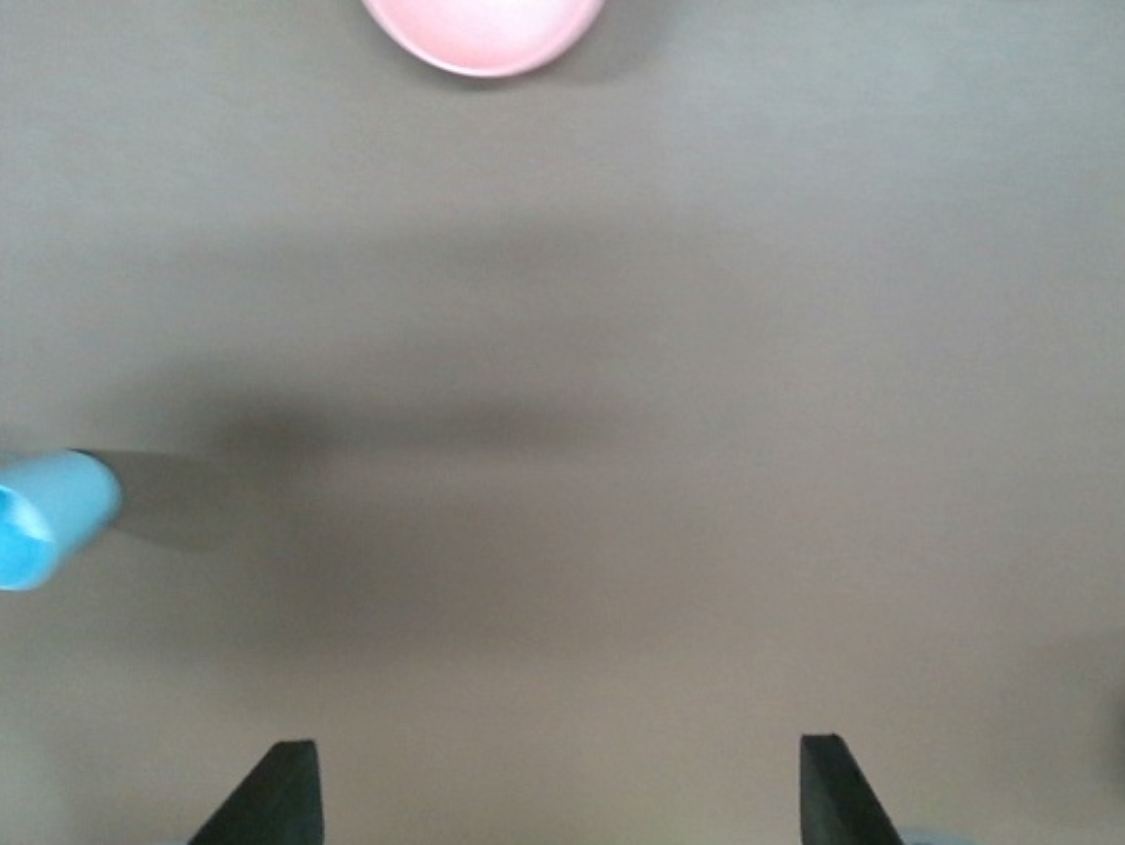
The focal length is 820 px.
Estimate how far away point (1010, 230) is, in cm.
47.7
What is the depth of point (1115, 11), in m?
0.43
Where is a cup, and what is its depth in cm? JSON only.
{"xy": [11, 521], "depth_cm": 55.1}
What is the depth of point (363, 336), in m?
0.54
